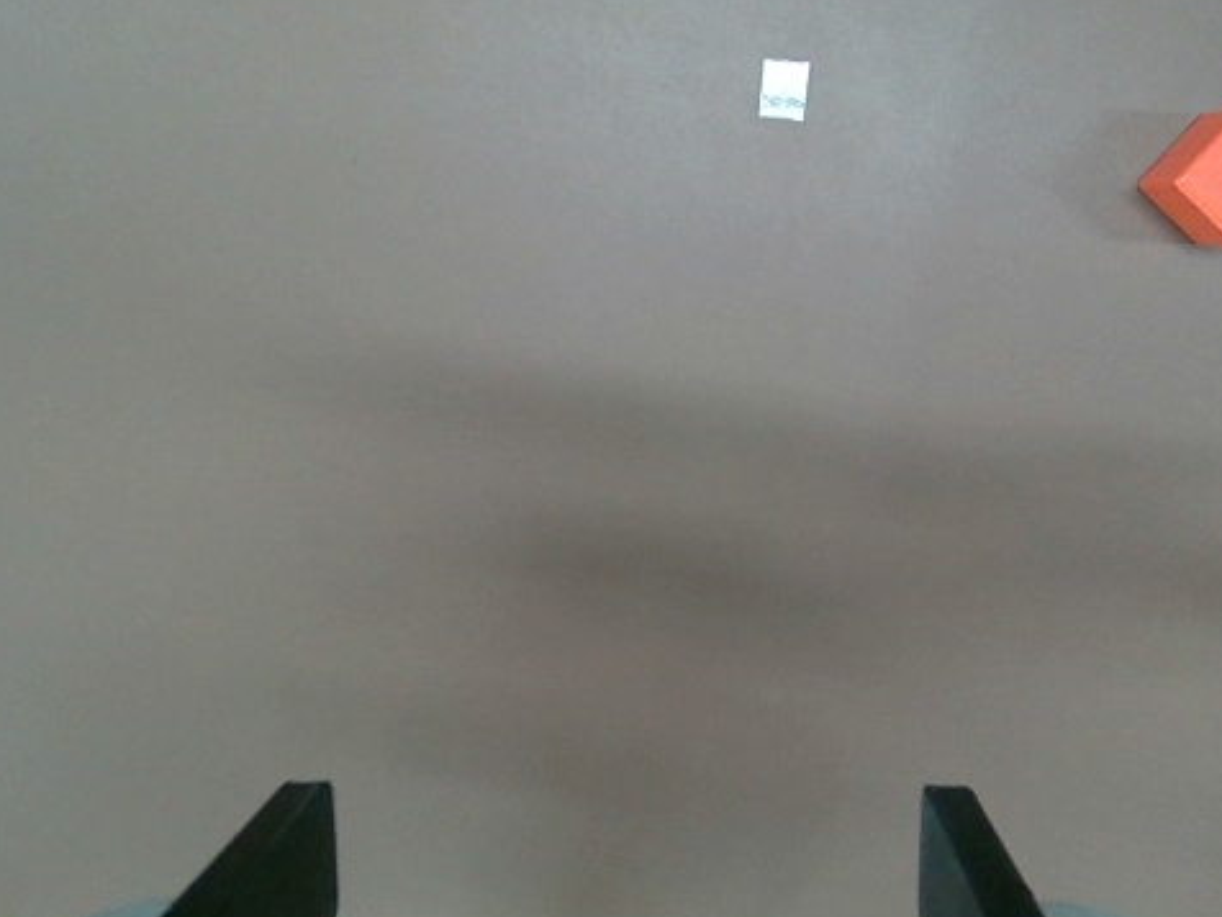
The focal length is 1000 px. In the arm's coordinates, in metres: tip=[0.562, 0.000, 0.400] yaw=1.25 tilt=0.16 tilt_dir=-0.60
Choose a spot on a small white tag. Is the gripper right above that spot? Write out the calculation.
Small white tag: at (786, 91)
Spot straight below the gripper: (706, 368)
Gap right in the image ~ 0.045 m
Gap up in the image ~ 0.148 m
Image right, in the arm's axes = (cos(yaw), sin(yaw)) = (cos(1.25), sin(1.25)) = (0.315, 0.949)
Image up, in the arm's axes = (-sin(yaw), cos(yaw)) = (-0.949, 0.315)
Move = gap right * image right + gap up * image up = 0.045 * (0.315, 0.949) + 0.148 * (-0.949, 0.315) = (-0.126, 0.089) m
Goal = tip + move = (0.562, 0.000) + (-0.126, 0.089) = (0.436, 0.089) m
Length of the move = sqrt((-0.126)**2 + 0.089**2) = 0.154 m
Lined up (within 0.02 m)? 0.154 >= 0.02, so no
